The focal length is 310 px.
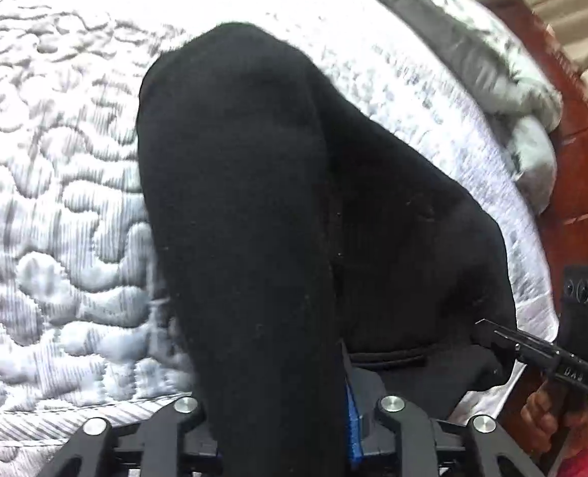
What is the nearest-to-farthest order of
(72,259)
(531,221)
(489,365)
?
(72,259) < (489,365) < (531,221)

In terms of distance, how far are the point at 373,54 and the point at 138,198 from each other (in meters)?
0.45

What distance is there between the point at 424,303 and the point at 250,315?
136 millimetres

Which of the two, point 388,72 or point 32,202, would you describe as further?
point 388,72

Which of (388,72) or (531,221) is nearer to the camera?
(388,72)

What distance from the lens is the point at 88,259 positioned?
116 millimetres

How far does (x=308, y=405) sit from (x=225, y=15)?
0.31 metres

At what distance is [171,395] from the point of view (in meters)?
0.13

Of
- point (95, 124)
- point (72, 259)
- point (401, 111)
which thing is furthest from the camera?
point (401, 111)

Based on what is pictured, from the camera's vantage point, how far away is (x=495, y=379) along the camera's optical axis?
0.17m

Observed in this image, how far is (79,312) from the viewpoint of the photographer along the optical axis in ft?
0.36

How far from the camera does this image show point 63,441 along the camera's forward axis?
85mm

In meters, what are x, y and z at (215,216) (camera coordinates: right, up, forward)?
(-0.024, 0.007, 0.092)

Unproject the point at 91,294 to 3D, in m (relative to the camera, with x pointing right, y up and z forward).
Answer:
(-0.090, -0.023, 0.115)

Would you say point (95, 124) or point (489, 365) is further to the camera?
point (489, 365)

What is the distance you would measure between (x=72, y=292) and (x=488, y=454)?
0.16 metres

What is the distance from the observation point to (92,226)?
12.1 cm

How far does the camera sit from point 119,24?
15.8 centimetres

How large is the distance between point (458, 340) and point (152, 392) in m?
0.19

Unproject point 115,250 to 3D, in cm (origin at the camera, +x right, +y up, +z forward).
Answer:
(-8.2, -0.4, 12.6)

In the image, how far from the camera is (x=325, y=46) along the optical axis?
321mm

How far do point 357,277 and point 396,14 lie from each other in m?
0.93

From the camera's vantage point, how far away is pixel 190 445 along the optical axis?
6.3 centimetres
